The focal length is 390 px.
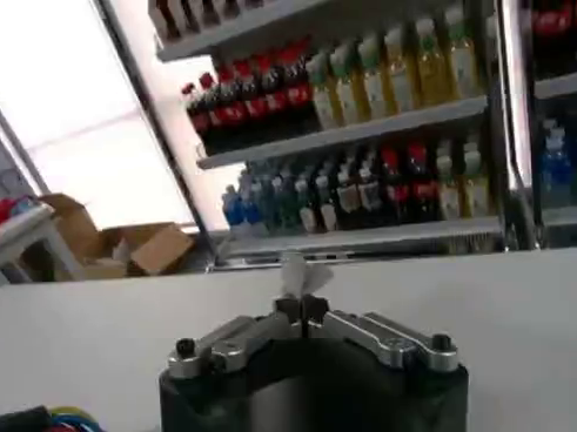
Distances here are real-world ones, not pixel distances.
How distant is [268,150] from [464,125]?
23.09 inches

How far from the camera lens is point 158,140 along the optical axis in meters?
2.097

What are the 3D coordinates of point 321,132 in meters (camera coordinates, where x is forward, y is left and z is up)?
(1.111, -0.093, 0.238)

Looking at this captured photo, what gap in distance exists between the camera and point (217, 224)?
7.544 ft

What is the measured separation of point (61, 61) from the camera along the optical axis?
2.139 m

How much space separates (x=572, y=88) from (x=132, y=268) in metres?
1.953

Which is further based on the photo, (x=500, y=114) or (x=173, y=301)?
(x=500, y=114)

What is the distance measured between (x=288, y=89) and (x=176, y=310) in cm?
84.8

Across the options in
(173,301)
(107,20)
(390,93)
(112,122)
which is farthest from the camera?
(112,122)

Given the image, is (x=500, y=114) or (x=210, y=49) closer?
(x=500, y=114)

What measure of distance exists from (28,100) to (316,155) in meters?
2.021

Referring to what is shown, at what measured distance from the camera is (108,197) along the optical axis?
8.400 feet

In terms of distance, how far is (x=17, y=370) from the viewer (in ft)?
1.366

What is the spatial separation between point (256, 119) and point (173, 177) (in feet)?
3.757

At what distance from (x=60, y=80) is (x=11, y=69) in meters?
0.371

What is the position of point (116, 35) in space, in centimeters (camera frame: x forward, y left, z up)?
(191.0, 83.9, 87.9)

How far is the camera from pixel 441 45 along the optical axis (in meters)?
0.941

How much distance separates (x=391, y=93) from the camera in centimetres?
101.8

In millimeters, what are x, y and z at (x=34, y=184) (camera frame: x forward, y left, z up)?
(2764, 1807, 221)

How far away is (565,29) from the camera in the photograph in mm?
824

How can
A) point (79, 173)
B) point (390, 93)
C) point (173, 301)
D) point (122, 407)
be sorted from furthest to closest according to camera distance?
point (79, 173)
point (390, 93)
point (173, 301)
point (122, 407)

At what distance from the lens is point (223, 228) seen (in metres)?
2.297

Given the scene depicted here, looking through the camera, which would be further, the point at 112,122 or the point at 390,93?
the point at 112,122
